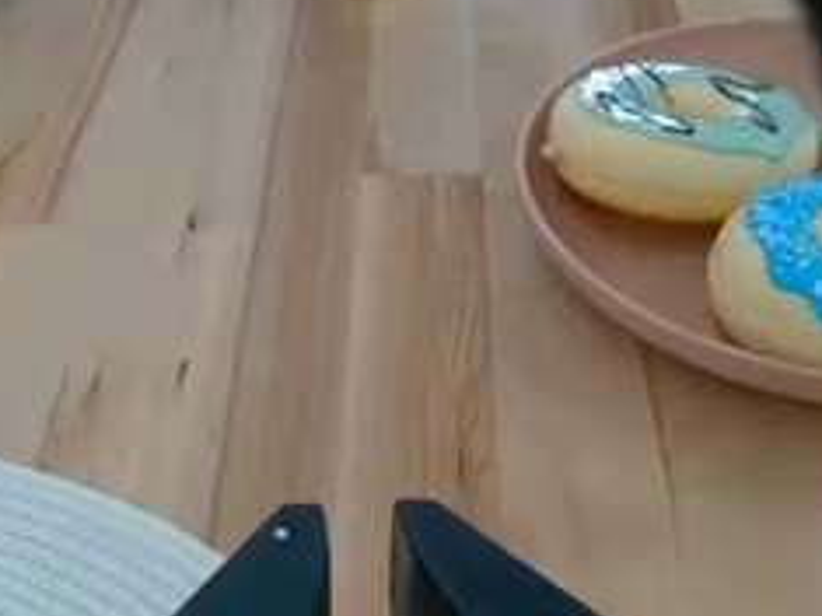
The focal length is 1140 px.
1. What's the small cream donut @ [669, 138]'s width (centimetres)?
8 cm
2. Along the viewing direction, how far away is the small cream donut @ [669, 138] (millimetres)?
343 mm
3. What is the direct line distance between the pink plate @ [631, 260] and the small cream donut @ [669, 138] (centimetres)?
4 cm
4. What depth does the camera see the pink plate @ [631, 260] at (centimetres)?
35 cm
